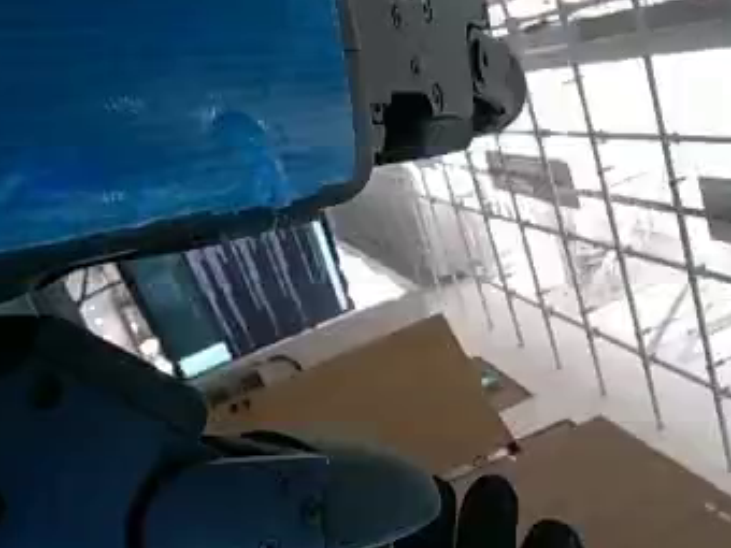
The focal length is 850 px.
point 626,342 depth estimate	14.4 feet
camera range to point 729,117	10.7 feet
point 615,95 z distance from camera	13.0 feet
true distance point 693,239 to point 626,342	2.7 feet
direct distance point 615,95–point 529,443	5.5 feet
